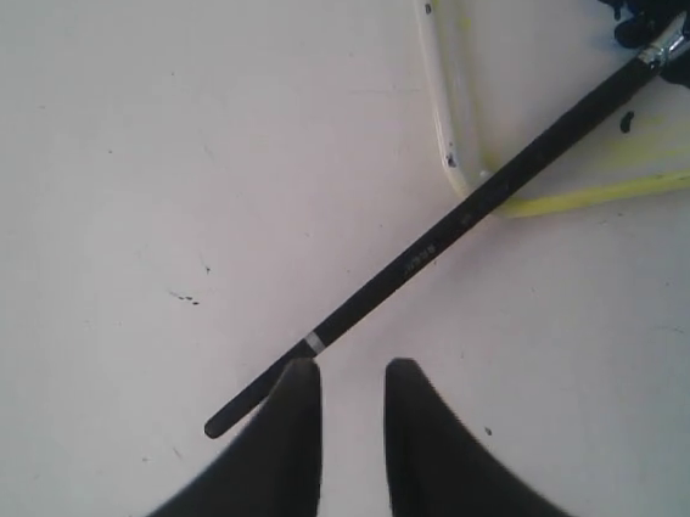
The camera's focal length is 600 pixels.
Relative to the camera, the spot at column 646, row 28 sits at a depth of 0.27 metres.
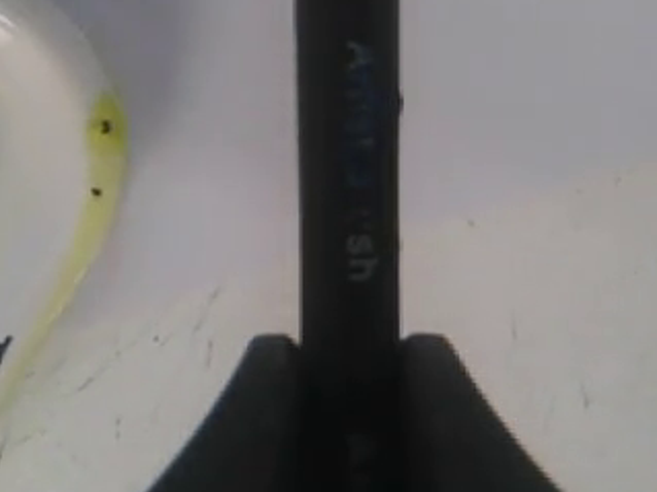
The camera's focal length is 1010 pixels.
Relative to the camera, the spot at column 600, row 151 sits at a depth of 0.19 metres.
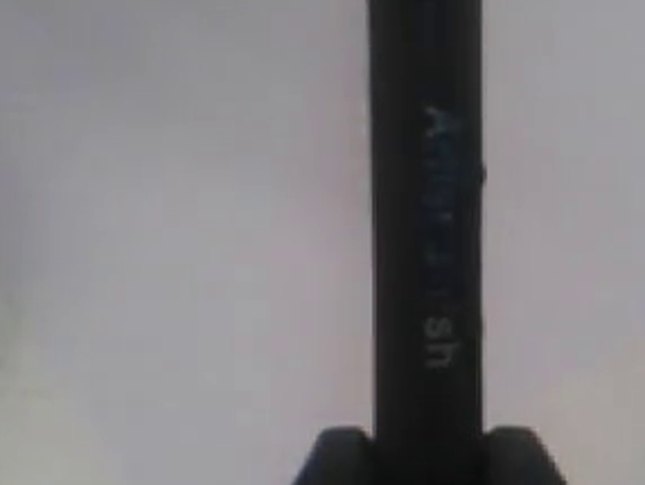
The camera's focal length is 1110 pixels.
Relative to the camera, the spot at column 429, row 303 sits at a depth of 0.11 metres.
